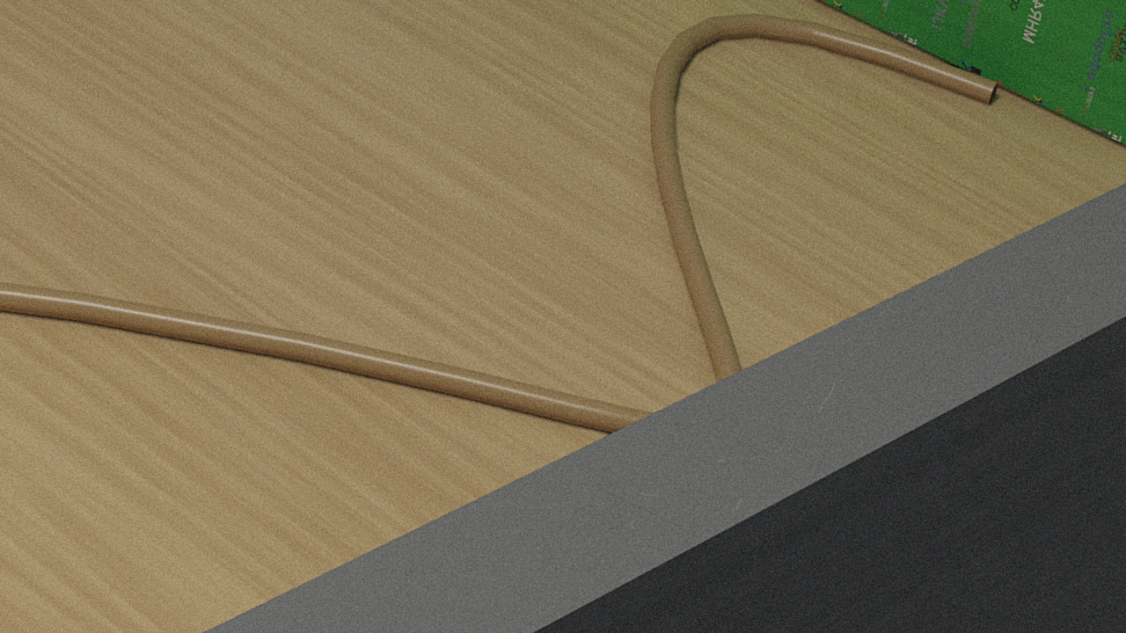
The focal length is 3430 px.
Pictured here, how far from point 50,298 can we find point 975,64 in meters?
0.253

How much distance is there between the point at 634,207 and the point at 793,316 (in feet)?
0.156

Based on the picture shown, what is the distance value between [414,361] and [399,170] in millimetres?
81

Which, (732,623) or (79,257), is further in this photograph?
(79,257)

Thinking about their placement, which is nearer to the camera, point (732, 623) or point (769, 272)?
point (732, 623)

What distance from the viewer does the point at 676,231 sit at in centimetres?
71.8

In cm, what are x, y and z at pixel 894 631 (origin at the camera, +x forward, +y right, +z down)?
(42.8, 4.1, 3.9)

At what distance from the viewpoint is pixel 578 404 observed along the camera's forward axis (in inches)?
25.80

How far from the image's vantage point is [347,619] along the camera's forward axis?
35.5 centimetres

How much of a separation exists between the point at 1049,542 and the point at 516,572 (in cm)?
10.9

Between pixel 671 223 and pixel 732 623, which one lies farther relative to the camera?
pixel 671 223

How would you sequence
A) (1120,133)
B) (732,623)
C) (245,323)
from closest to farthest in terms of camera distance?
(732,623)
(245,323)
(1120,133)

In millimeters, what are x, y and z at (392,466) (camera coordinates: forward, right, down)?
(637, -32, 28)

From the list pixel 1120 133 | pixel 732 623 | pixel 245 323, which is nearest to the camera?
pixel 732 623

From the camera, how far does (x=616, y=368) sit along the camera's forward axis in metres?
0.677

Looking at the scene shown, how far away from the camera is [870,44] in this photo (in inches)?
31.62

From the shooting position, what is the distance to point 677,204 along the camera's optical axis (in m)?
0.725

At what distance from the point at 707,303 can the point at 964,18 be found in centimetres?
14.4

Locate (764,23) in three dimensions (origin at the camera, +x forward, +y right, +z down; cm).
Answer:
(80.4, 4.7, -6.9)

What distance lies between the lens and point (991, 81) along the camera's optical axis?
2.615 ft

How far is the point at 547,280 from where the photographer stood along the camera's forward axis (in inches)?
27.59

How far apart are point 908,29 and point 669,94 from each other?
78 mm

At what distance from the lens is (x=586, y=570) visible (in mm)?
369
